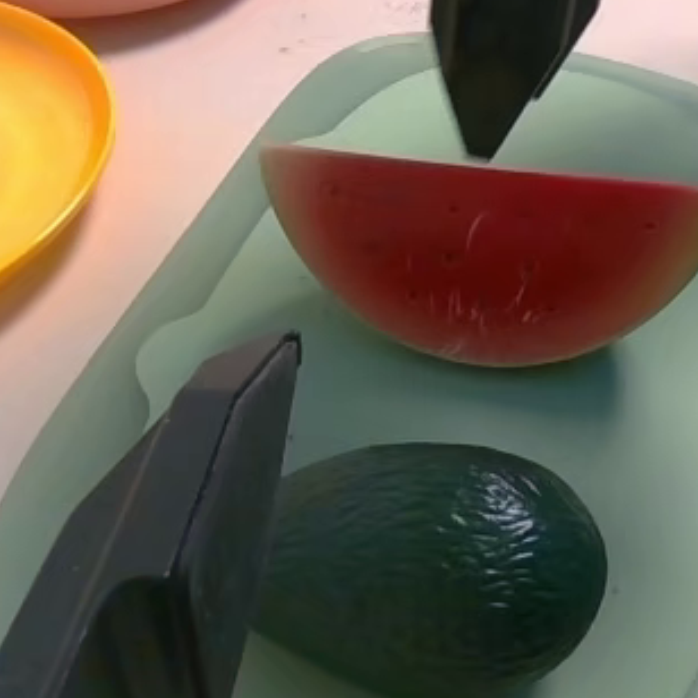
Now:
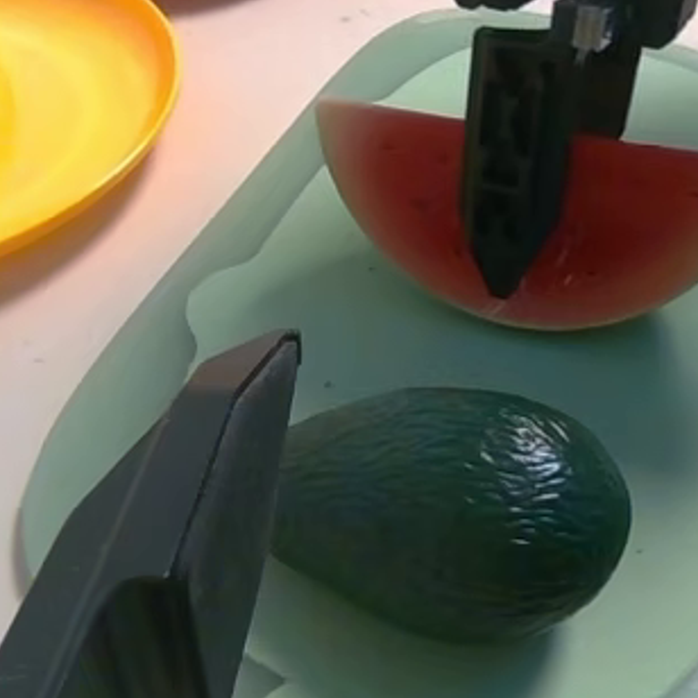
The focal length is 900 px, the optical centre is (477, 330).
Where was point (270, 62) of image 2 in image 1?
[208, 98]
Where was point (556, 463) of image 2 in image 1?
[529, 520]
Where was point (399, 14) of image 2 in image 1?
[339, 43]
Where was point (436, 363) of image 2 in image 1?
[397, 407]
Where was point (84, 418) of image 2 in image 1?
[34, 487]
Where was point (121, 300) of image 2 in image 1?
[66, 359]
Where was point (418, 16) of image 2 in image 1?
[358, 45]
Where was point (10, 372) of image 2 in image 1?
out of view
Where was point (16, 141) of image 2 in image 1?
out of view
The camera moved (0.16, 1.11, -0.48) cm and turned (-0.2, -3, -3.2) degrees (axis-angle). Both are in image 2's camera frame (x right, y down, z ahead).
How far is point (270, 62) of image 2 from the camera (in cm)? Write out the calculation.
Same point in image 1: (208, 98)
Lens distortion: small
With the camera's turn undone = (208, 98) rotated by (0.2, 3, 3.2) degrees = (272, 85)
Parallax in y = 85 - 62 = 23 px
Pixels from centre = 85 - 330 = -245 px
Depth = (focal length * move down - pixels from centre * move ahead) / parallax = (900 * 1.11 - (-245) * (-0.48)) / 23 = (999 - 117.6) / 23 = 881.4 / 23 = 38.3 cm
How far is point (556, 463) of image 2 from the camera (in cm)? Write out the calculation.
Same point in image 1: (529, 520)
Lens distortion: small
With the camera's turn undone = (529, 520) rotated by (0.2, 3, 3.2) degrees = (566, 521)
Parallax in y = 521 - 463 = 58 px
Pixels from centre = 521 - 330 = 191 px
Depth = (focal length * move down - pixels from centre * move ahead) / parallax = (900 * 1.11 - 191 * (-0.48)) / 58 = (999 - (-91.68)) / 58 = 1090.68 / 58 = 18.8 cm
